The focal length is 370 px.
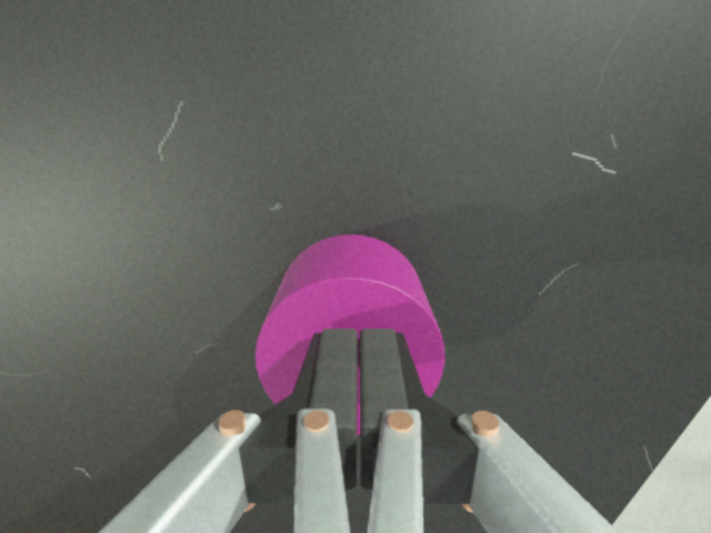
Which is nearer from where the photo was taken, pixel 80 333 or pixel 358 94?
pixel 358 94

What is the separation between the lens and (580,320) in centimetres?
14.7

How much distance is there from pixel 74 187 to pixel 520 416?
0.646ft

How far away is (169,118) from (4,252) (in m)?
0.08

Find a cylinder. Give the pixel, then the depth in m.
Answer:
(347, 299), 0.099 m

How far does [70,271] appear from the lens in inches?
5.43

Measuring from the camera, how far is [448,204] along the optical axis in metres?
0.13

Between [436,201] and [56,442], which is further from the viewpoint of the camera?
[56,442]

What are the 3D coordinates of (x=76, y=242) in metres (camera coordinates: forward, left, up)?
(0.134, 0.101, 0.009)

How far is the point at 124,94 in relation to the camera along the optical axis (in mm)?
116

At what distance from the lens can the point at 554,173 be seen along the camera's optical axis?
0.12 meters

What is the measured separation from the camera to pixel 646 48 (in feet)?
0.37

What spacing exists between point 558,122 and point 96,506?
0.869ft

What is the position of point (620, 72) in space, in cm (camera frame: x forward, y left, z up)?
(11.4, -8.1, 5.9)

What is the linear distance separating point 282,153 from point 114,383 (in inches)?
4.79

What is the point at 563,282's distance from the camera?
140 mm

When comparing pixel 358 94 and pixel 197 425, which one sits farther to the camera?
pixel 197 425

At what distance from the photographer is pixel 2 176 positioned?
4.91 inches
